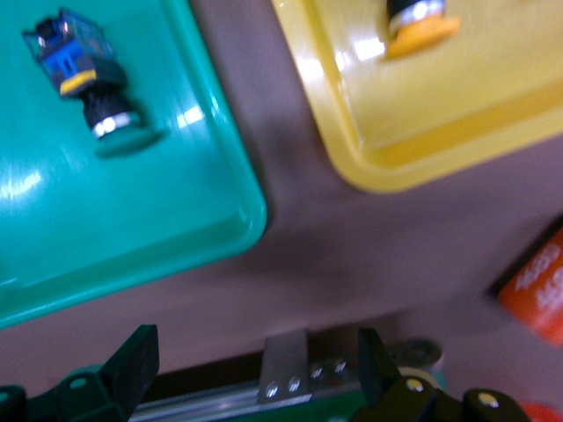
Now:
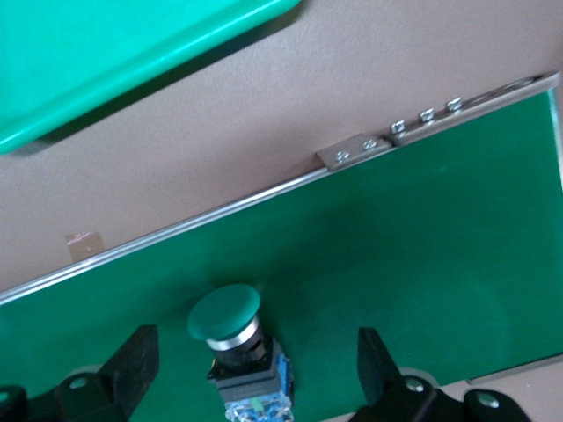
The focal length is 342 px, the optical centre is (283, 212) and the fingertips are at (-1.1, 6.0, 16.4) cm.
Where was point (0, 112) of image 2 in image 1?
[3, 284]
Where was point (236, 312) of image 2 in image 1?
out of view
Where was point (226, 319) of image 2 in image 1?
out of view
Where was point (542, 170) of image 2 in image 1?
out of view
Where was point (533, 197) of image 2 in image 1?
out of view
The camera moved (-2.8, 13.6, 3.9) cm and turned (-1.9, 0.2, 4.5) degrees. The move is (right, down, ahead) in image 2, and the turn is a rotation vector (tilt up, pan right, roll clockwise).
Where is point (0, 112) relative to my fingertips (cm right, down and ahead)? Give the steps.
In image 1: (3, 284)
Lens distortion: small
Without the rotation = (3, 284) rotated by (1.9, -0.2, -4.5) degrees = (9, 294)
Shift in y = 294 - 112 = 182 px
Pixels from centre = 294 - 212 = 82 px
Depth = (focal length * move down - pixels from centre * move ahead) / shift = (342 * 13.6 - 82 * 3.9) / 182 = (4651.2 - 319.8) / 182 = 4331.4 / 182 = 23.8 cm
Right of the camera ≈ -20.0 cm
Down from the camera ≈ -7.0 cm
Offset = (right, down, depth) - fingertips = (-20.0, -7.0, 23.8) - (-1.1, 6.0, 16.4) = (-18.9, -13.0, 7.4) cm
Between the fingers? no
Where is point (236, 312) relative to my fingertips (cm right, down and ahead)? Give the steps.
In image 1: out of view, so can't triangulate
Depth by eye ≈ 17.8 cm
Right of the camera = (x - centre x) * depth / focal length = (236 - 283) * 17.8 / 342 = -2.4 cm
Down from the camera = (y - centre y) * depth / focal length = (312 - 212) * 17.8 / 342 = 5.2 cm
Offset = (right, down, depth) - fingertips = (-2.4, 5.2, 17.8) - (-1.1, 6.0, 16.4) = (-1.3, -0.8, 1.4) cm
Between the fingers? no
